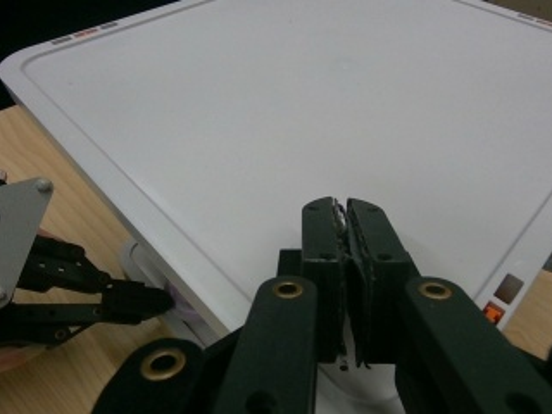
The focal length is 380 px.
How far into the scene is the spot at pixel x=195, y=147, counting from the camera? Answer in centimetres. 14.7 centimetres
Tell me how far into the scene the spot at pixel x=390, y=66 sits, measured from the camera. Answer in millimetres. 185 millimetres
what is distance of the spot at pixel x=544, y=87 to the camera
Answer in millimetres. 166 millimetres
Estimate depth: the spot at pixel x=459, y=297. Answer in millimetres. 62 millimetres
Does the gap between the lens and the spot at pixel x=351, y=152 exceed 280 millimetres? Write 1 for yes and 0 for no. 0
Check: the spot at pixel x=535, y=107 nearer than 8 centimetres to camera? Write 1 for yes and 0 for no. 0
